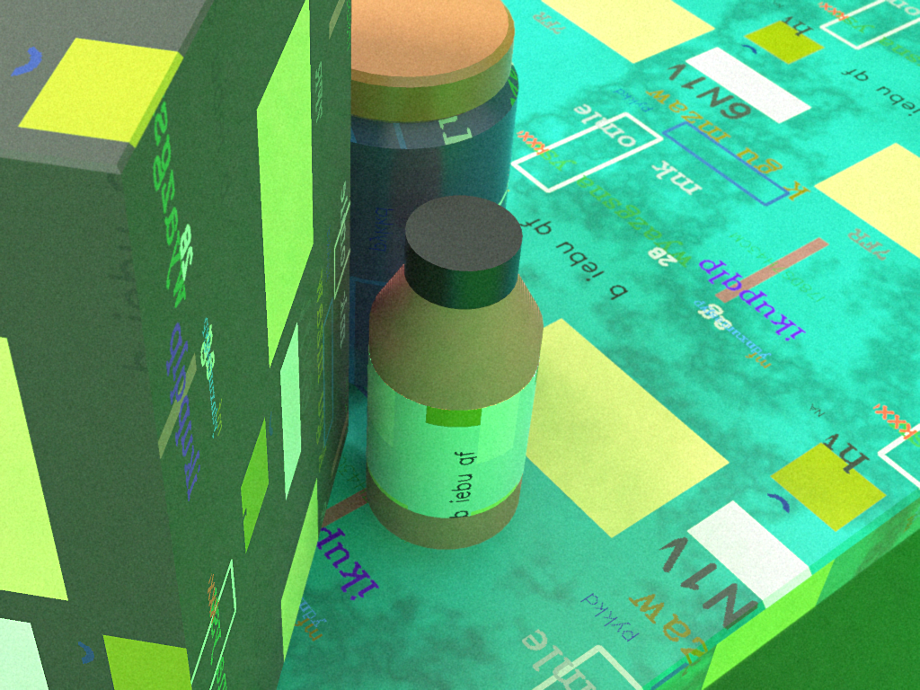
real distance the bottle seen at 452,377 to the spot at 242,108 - 134 millimetres
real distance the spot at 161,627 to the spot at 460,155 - 177 millimetres
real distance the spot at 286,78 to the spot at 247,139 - 29 millimetres
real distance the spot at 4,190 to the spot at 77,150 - 12 millimetres
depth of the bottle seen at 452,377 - 356 millimetres
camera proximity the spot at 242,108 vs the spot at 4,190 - the spot at 4,190
